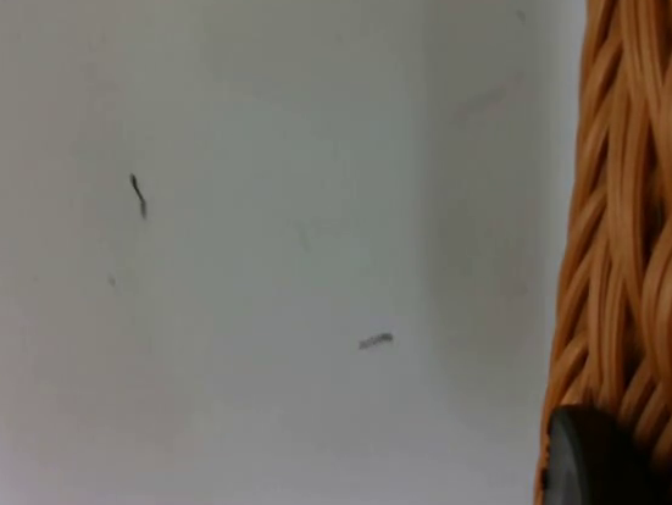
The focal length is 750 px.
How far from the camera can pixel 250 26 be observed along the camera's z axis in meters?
0.231

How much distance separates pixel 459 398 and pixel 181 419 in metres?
0.112

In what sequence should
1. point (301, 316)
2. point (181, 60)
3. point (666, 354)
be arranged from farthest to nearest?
point (301, 316) > point (181, 60) > point (666, 354)

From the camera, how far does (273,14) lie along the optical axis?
0.233 m

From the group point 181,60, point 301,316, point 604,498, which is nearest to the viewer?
point 604,498

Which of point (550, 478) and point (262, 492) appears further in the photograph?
point (262, 492)

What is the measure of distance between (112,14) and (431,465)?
0.672 ft

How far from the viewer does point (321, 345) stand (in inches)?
10.61

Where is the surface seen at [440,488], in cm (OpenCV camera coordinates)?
(4.3, 9.7, 30.9)

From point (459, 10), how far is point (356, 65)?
0.141 feet

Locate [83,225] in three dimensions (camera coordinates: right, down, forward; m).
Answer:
(-0.077, -0.008, 0.229)

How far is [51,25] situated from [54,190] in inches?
1.86

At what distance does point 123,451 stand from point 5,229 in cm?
8.3

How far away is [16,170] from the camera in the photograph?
0.218 metres

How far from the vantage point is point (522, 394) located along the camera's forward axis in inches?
12.34

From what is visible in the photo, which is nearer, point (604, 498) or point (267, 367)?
point (604, 498)

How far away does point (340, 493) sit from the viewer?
28.9 centimetres

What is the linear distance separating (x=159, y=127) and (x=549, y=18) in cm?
14.7

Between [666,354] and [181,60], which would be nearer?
[666,354]

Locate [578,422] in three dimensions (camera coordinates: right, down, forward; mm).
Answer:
(42, 30, 131)

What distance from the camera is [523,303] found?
0.990ft

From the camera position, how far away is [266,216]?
0.815ft

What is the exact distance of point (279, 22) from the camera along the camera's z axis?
0.235m
